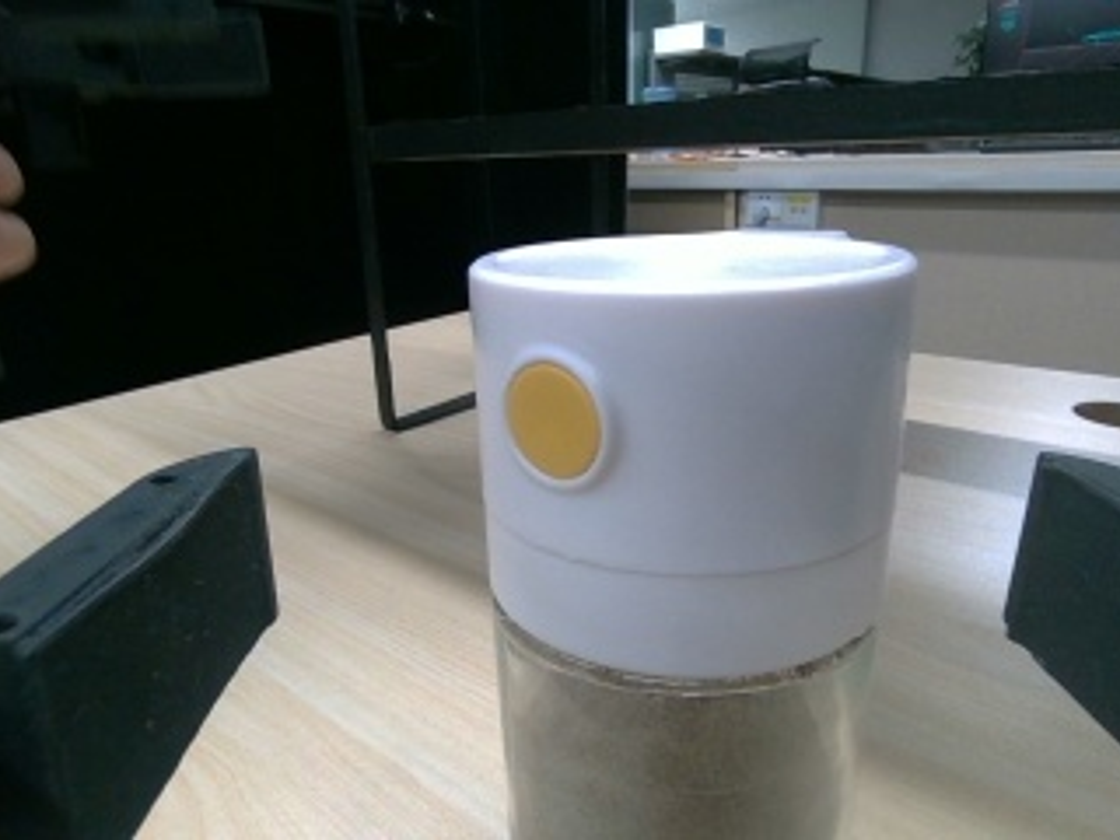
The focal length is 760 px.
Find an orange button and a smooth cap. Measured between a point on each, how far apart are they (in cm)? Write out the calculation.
Orange button: at (554, 421), depth ≈ 9.0 cm
Smooth cap: at (691, 449), depth ≈ 8.4 cm
Gap in the image plane ≈ 1.5 cm
Depth gap = 9.0 - 8.4 = 0.6 cm
Total distance = √(gap in the image plane² + depth gap²) = √(1.5² + 0.6²) = 1.6 cm
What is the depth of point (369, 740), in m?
0.214
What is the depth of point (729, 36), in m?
5.213
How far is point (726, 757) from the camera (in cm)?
9.8
